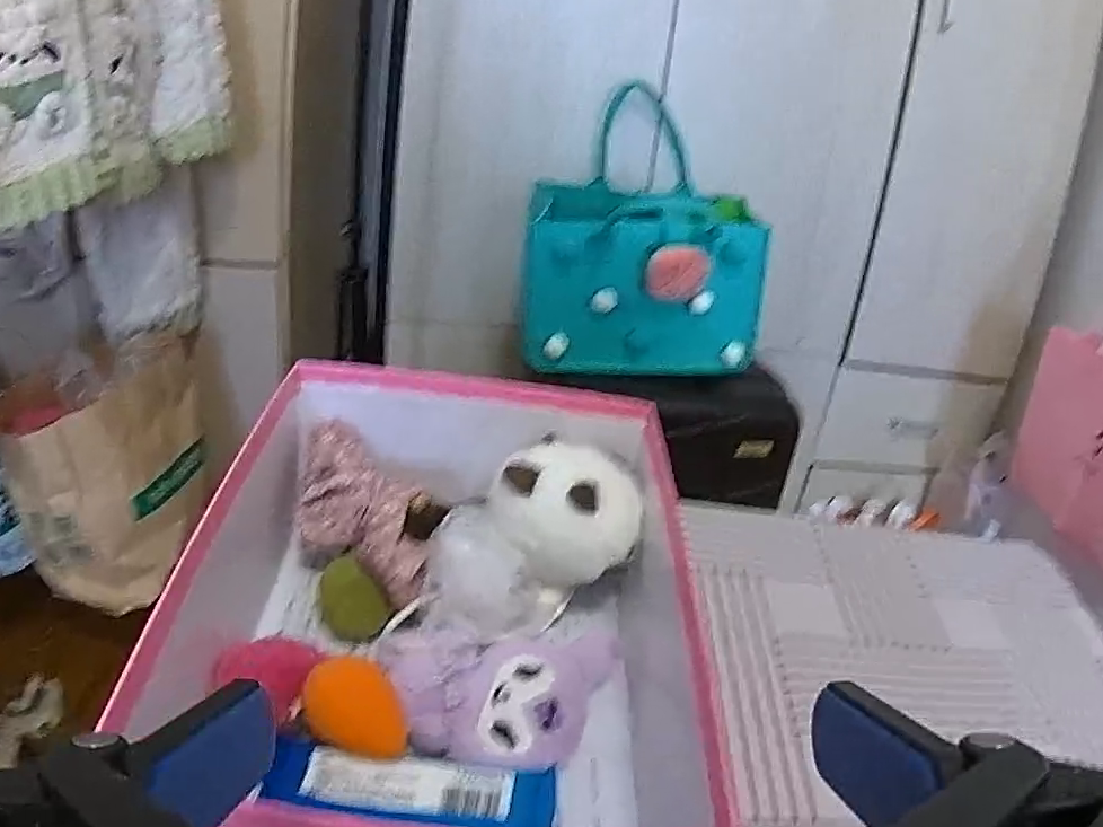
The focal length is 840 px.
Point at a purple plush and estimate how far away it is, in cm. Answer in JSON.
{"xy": [508, 705], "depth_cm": 36.2}
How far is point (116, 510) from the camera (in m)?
1.040
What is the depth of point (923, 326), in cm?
123.4
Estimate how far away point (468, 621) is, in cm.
39.5
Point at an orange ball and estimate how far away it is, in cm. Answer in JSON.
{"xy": [351, 701], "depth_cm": 33.8}
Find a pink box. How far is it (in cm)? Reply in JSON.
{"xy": [432, 425], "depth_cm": 47.4}
